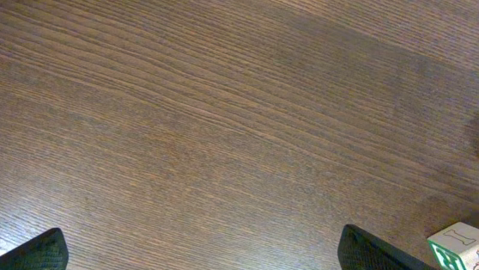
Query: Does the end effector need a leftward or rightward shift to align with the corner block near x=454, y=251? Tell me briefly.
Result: Confirmed: right.
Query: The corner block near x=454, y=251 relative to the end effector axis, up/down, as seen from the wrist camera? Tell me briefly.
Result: A correction of 92 mm down.
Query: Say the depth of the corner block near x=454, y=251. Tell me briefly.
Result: 208 mm.
